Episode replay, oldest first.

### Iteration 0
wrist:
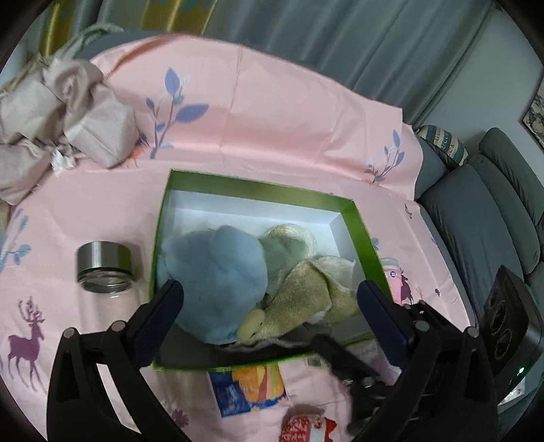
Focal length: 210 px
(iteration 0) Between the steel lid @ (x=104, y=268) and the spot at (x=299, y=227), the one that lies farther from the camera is the spot at (x=299, y=227).

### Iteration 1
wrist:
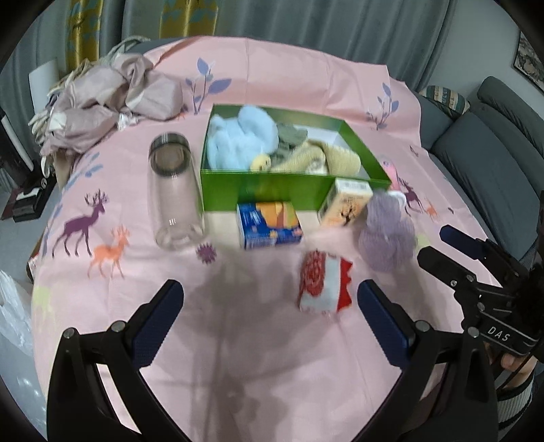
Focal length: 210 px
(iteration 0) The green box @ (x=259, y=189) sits 26.1 centimeters from the camera.
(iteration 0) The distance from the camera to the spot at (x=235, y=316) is 14.7 centimeters.
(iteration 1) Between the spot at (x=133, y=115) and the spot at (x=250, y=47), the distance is 34.7 centimeters.
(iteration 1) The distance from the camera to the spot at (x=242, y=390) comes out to 14.3 centimeters.
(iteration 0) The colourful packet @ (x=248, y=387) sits 14.9 centimeters from the camera.
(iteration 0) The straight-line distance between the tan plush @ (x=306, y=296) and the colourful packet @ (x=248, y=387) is 10.8 centimeters.
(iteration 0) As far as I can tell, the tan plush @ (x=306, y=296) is 18.6 centimeters from the camera.
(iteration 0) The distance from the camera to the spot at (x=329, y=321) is 20.6 centimeters.
